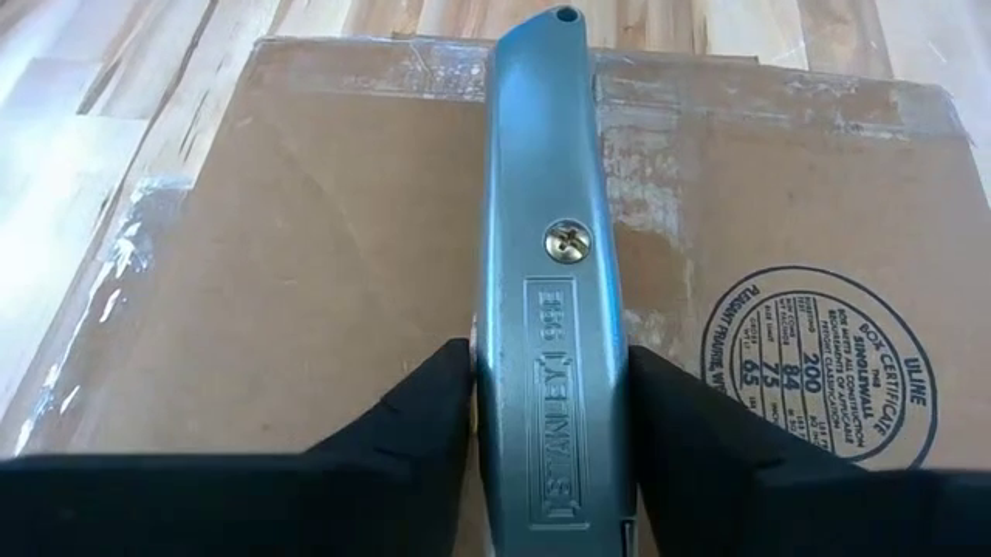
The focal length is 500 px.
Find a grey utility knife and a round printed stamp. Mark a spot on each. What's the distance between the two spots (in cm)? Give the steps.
Grey utility knife: pixel (553, 279), depth ~ 9.8 cm
Round printed stamp: pixel (819, 364), depth ~ 11.0 cm
Offset across the image ~ 6.3 cm
Depth offset = 11.0 - 9.8 = 1.2 cm
Total distance = sqrt(offset across the image**2 + depth offset**2) = sqrt(6.3**2 + 1.2**2) = 6.4 cm
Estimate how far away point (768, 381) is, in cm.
10.8
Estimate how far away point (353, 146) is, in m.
0.128
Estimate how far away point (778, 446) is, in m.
0.063
